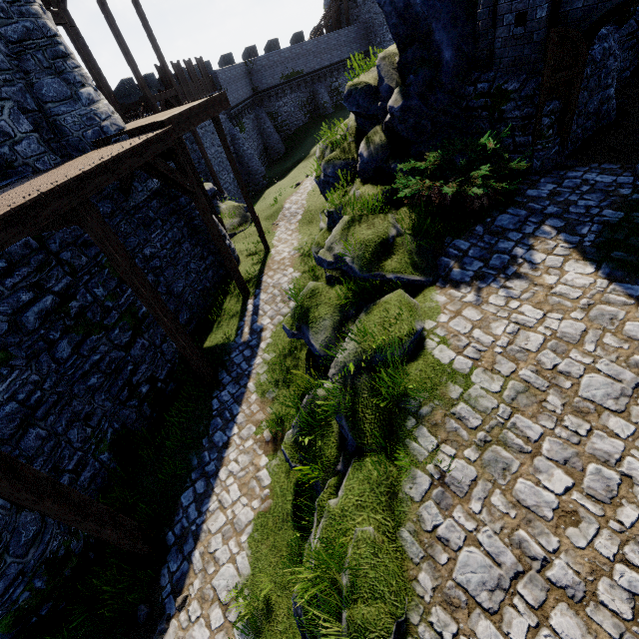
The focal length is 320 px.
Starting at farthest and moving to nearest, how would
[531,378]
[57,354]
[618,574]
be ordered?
1. [57,354]
2. [531,378]
3. [618,574]

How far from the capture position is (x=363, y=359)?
5609mm

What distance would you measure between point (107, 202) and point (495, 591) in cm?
1183

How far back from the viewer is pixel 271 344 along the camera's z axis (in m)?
9.89

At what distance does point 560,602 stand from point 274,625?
13.4 ft

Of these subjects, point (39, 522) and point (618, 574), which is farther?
point (39, 522)

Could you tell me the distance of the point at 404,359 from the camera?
5352mm

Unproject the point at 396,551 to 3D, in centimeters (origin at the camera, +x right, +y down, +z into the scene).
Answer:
(95, 284, 391)

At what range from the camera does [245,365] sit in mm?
9508

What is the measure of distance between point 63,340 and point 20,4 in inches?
328

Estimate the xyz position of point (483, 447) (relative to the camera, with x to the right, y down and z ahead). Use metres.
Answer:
(2.18, 1.70, 4.23)

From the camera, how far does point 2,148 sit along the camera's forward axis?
7.67 meters

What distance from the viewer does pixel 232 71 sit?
90.1 ft

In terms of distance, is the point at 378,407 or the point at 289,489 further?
the point at 289,489

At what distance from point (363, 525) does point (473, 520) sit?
4.38 feet

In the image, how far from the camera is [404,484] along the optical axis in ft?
13.9

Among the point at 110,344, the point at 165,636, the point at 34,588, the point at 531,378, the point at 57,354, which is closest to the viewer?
the point at 531,378

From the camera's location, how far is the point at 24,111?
777cm

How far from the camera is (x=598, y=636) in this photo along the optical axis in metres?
3.04

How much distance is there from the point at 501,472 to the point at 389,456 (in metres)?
1.38

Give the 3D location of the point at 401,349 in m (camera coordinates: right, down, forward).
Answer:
(1.38, 0.51, 5.37)

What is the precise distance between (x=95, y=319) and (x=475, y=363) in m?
8.66

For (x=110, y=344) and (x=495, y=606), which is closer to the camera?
(x=495, y=606)
